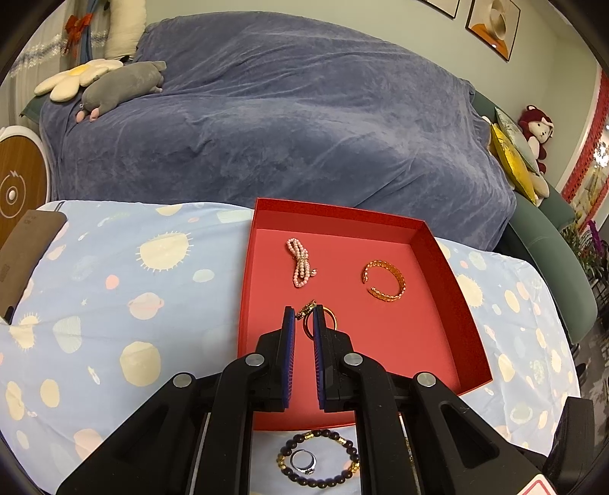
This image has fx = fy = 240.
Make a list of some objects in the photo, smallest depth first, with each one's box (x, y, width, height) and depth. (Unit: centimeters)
1. gold ring: [295, 300, 42, 40]; 24.0 cm
2. red box: [238, 198, 254, 233]; 25.2 cm
3. gold ring: [362, 260, 44, 42]; 26.8 cm

